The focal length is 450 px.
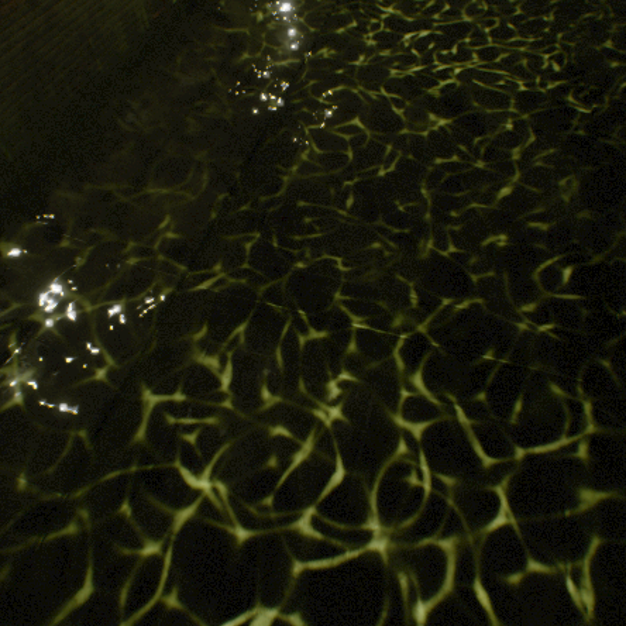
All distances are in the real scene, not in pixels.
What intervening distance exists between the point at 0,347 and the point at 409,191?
218 inches

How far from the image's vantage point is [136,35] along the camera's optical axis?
685cm

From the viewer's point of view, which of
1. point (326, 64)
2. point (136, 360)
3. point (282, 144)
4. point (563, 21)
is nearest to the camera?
point (136, 360)

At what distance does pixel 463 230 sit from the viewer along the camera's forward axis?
6207mm

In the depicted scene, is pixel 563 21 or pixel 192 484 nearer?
pixel 192 484

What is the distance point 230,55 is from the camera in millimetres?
7711

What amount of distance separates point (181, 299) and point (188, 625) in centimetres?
314

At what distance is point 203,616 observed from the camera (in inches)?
157

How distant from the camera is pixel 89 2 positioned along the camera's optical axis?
576 centimetres

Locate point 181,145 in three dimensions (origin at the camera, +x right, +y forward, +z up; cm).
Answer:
(-200, 654, 255)

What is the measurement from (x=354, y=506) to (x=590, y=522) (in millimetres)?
2037

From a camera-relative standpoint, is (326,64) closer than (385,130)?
No

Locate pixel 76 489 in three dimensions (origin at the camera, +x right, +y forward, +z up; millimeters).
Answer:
(-2209, 4313, -1623)

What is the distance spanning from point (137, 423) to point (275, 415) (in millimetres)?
1399

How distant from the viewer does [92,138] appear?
6.02 m

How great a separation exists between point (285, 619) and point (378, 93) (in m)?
7.48

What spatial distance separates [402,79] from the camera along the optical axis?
786 cm

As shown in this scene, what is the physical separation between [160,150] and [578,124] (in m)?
6.60

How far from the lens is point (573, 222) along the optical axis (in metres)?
6.05

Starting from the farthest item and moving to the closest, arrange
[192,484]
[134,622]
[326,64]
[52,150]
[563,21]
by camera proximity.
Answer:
1. [563,21]
2. [326,64]
3. [52,150]
4. [192,484]
5. [134,622]

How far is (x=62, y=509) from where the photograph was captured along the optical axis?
166 inches

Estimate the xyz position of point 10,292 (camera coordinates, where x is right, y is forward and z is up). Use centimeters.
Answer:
(-338, 491, 25)

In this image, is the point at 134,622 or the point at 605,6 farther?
the point at 605,6
